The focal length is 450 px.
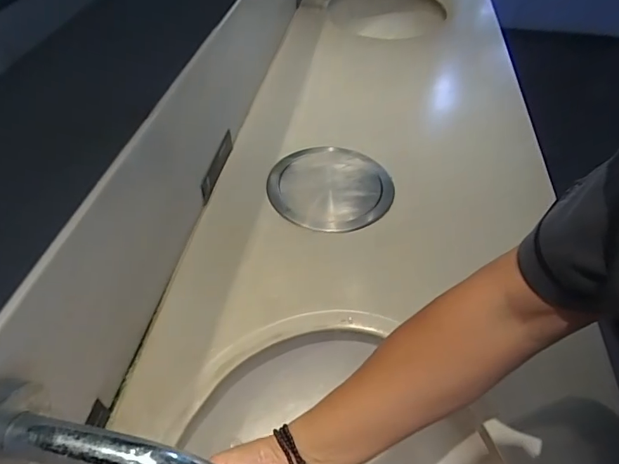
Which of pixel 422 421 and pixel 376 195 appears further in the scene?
pixel 376 195

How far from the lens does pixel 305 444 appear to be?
0.37 meters

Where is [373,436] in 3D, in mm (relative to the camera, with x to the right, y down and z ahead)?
(50, 162, 352)

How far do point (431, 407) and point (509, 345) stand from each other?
0.247 feet

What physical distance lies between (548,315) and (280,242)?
0.41m

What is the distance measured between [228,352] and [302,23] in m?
0.86

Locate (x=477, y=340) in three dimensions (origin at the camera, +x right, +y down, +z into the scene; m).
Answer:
(0.124, 0.079, 0.328)

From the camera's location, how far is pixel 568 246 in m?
0.28

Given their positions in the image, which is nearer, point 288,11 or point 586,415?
point 586,415

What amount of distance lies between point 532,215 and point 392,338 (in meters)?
0.40

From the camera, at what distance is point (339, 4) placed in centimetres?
126.7

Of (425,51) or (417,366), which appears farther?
(425,51)

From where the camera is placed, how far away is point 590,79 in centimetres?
191.0

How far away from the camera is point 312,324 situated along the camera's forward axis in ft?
1.80

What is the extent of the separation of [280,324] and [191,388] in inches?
4.83

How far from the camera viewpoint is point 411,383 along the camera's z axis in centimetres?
34.6

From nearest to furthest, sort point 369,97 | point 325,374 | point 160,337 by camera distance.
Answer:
point 160,337 → point 325,374 → point 369,97

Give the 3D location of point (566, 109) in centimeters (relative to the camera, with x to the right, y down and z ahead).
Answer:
(107.4, -51.2, 186.2)

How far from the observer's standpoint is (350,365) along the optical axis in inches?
23.88

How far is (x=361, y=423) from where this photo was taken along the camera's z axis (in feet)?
1.17

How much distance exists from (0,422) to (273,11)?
1246mm

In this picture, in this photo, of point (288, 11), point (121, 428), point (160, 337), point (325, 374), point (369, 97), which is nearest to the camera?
point (121, 428)

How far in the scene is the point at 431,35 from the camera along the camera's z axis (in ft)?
3.65
